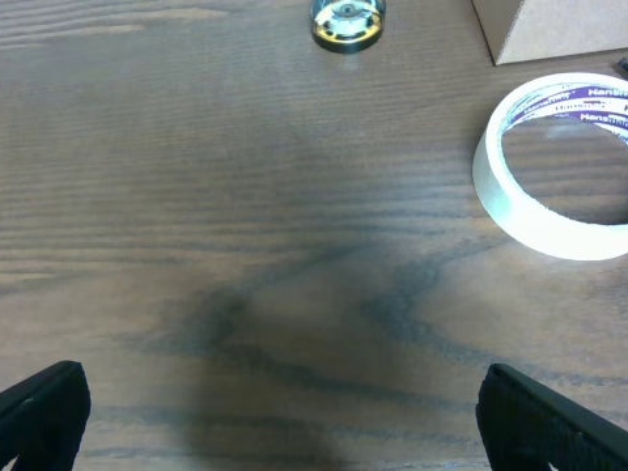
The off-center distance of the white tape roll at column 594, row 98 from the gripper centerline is 16 centimeters to the right.
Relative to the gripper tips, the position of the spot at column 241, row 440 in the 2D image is lower.
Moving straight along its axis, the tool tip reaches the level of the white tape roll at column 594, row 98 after 15 centimeters.
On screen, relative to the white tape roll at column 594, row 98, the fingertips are lower.
